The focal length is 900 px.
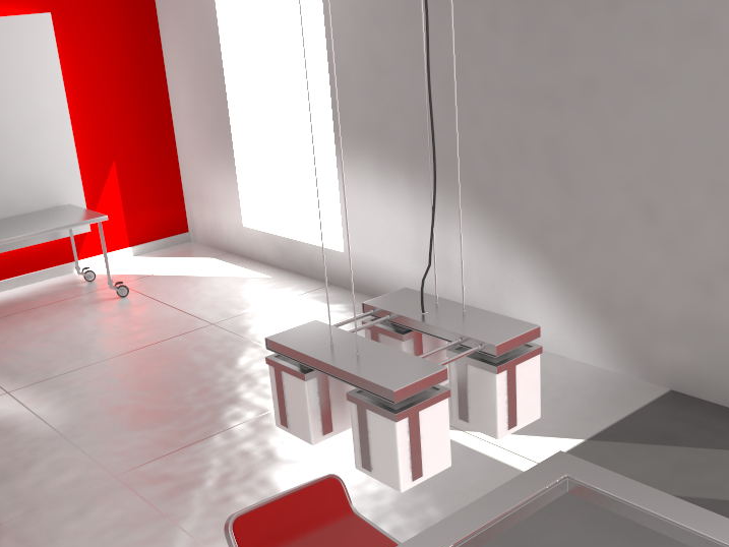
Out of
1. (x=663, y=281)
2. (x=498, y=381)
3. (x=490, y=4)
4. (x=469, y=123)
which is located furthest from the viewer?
(x=469, y=123)

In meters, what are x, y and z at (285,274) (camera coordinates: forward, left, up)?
(7.53, 0.66, -0.01)

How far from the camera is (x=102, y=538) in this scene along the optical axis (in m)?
3.97

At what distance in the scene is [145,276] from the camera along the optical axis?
777cm

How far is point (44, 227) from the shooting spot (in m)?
6.83

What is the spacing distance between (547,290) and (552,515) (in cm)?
341

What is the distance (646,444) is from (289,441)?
1803 mm

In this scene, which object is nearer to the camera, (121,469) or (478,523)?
(478,523)

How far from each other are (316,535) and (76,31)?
20.6 ft

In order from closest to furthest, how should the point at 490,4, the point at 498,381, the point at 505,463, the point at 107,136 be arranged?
1. the point at 498,381
2. the point at 505,463
3. the point at 490,4
4. the point at 107,136

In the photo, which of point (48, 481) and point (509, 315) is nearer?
point (48, 481)

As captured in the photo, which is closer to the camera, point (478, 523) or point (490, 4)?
point (478, 523)

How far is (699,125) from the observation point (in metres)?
4.46

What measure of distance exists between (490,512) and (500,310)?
369cm

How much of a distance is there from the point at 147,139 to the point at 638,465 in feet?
18.5

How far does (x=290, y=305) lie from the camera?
676 cm

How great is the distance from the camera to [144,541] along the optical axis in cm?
392

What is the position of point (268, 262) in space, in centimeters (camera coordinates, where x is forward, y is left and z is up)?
(780, 83, 9)

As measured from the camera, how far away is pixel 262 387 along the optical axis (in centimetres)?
538

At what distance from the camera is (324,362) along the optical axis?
1289 millimetres

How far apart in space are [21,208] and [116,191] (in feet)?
3.36

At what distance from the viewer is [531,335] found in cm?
135

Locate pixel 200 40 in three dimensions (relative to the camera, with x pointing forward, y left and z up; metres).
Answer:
(7.72, 1.39, 1.98)
